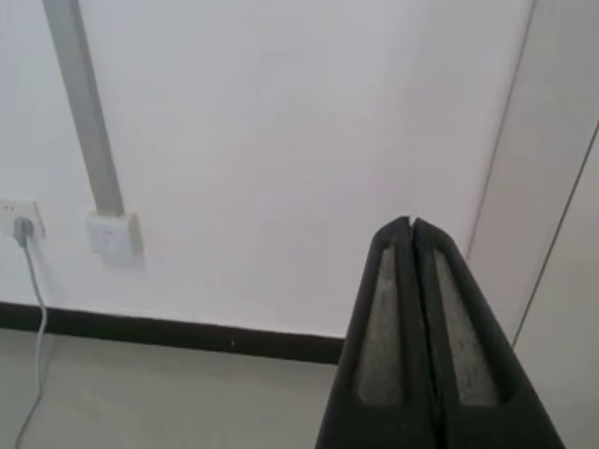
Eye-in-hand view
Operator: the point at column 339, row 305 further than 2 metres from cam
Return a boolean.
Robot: false
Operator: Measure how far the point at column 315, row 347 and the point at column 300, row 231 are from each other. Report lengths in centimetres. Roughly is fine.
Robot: approx. 23 centimetres
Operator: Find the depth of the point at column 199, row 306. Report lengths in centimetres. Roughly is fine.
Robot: approx. 93 centimetres
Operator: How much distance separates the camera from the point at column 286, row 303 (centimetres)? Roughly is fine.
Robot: approx. 90 centimetres
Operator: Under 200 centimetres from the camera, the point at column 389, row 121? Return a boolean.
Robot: true
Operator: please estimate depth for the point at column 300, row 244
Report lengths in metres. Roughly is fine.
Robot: approx. 0.83 metres
